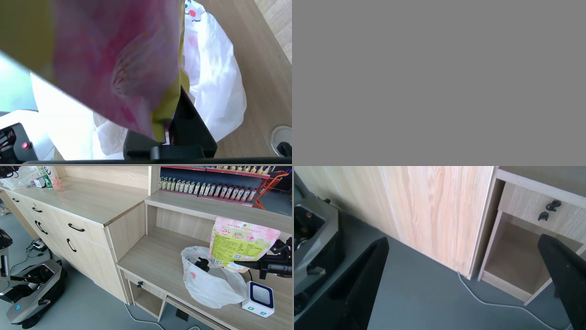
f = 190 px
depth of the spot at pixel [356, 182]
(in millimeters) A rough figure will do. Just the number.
857
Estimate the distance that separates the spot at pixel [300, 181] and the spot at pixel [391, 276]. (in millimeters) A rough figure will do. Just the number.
980
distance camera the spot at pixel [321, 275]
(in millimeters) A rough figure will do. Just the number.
918
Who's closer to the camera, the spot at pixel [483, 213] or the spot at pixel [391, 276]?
spot at pixel [483, 213]
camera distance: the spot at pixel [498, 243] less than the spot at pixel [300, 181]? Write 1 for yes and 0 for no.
1
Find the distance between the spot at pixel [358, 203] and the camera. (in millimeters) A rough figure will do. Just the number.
983
